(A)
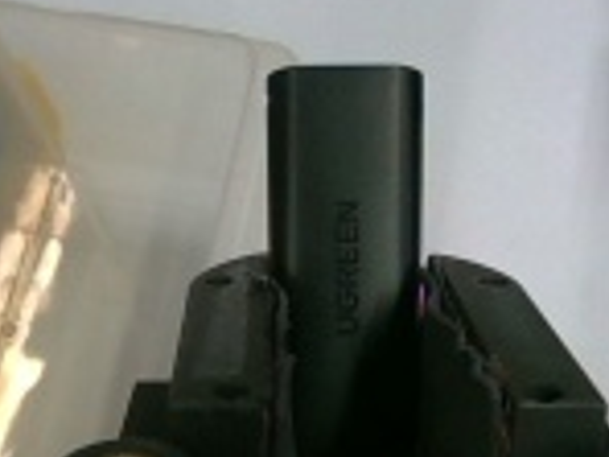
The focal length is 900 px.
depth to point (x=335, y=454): 4 inches
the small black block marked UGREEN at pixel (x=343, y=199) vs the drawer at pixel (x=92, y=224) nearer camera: the small black block marked UGREEN
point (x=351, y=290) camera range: 4 inches
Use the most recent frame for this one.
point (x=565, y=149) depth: 12 inches
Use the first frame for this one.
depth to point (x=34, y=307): 11 inches
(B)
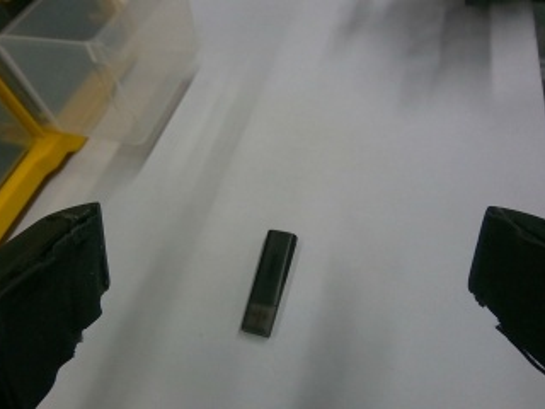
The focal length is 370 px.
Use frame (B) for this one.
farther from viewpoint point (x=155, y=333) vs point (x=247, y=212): point (x=247, y=212)
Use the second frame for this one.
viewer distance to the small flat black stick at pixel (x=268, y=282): 8 inches
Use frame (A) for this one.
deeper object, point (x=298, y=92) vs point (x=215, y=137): point (x=215, y=137)
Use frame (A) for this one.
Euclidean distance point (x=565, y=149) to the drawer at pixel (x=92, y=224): 6 inches
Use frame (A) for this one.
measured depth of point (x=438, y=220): 12 inches
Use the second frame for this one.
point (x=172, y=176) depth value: 10 inches
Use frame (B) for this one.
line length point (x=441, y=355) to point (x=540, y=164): 6 inches
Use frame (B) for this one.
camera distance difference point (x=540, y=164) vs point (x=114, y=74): 2 inches
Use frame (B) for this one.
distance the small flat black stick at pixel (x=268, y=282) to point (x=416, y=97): 7 inches
